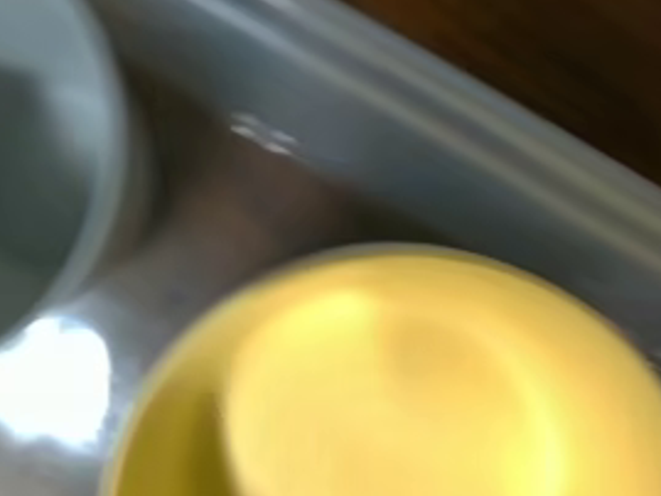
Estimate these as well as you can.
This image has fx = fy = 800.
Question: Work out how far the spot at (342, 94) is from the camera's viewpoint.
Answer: Roughly 0.218 m from the viewpoint.

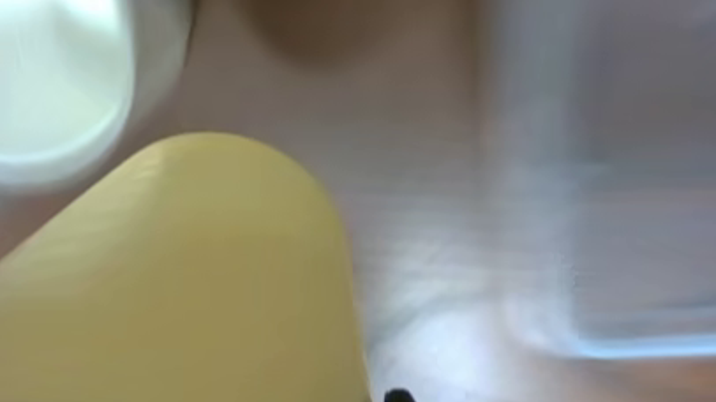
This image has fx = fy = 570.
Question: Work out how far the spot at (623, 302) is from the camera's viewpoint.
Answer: Roughly 0.265 m from the viewpoint.

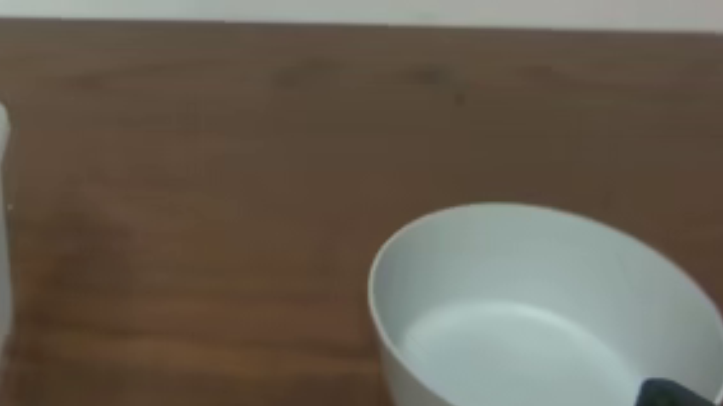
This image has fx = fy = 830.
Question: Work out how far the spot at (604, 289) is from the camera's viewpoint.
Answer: Roughly 0.350 m from the viewpoint.

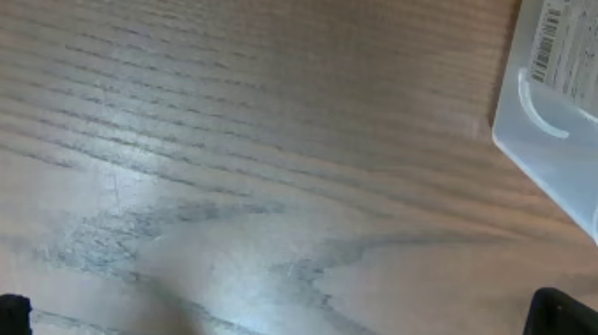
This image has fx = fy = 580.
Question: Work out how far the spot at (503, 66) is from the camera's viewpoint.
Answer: Roughly 0.243 m from the viewpoint.

